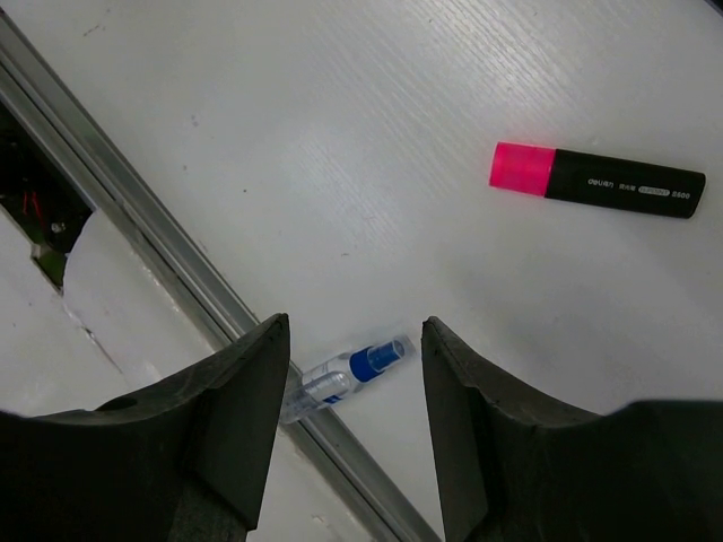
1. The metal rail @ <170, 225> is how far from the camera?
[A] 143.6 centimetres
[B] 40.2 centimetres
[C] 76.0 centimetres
[B]
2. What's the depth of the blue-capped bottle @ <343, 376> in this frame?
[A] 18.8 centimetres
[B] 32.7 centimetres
[B]
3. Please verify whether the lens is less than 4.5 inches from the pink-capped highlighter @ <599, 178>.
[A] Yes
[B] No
[B]
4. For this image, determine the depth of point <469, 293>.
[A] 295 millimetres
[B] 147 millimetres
[A]
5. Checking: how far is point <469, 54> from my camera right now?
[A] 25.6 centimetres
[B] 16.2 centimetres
[A]
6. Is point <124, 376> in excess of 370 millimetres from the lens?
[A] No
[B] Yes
[B]
